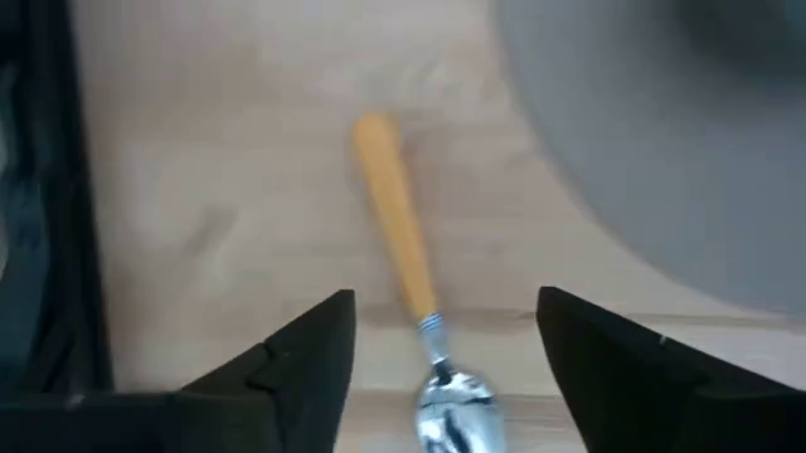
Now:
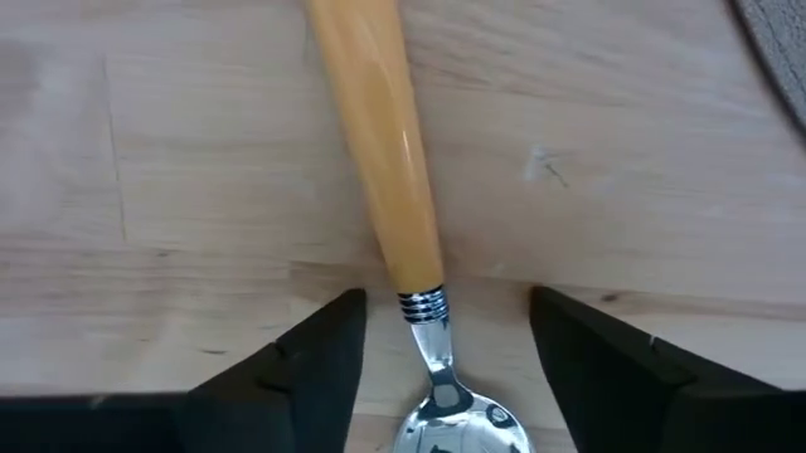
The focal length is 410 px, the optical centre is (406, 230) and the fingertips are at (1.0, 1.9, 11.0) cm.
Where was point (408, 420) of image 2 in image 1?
[422, 394]
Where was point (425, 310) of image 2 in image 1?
[429, 325]
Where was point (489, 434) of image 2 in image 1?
[466, 394]
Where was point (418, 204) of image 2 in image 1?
[420, 263]
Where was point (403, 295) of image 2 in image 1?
[417, 318]
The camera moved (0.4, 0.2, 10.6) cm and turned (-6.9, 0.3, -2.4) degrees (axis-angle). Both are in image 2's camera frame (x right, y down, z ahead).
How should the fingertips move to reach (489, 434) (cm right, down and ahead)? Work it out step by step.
In image 1: (466, 394)
Lens distortion: small
With the camera's turn undone = (466, 394) rotated by (6.9, -0.3, 2.4) degrees = (456, 341)
Shift in y = 341 − 434 = -93 px
Pixels from centre = 341 − 230 = 111 px
Depth = (focal length × move down − pixels from centre × move ahead) ÷ shift = (410 × 0.2 − 111 × 10.6) ÷ (-93) = (82 − 1176.6) ÷ (-93) = -1094.6 ÷ (-93) = 11.8 cm
Right of the camera = (x − centre x) × depth ÷ focal length = (489 − 406) × 11.8 ÷ 410 = 2.4 cm
Down from the camera = (y − centre y) × depth ÷ focal length = (434 − 230) × 11.8 ÷ 410 = 5.9 cm
Offset = (right, down, depth) − fingertips = (2.4, 5.9, 11.8) − (1.0, 1.9, 11.0) = (1.4, 4.0, 0.8) cm
If I closed now, would that point be between the fingertips? no
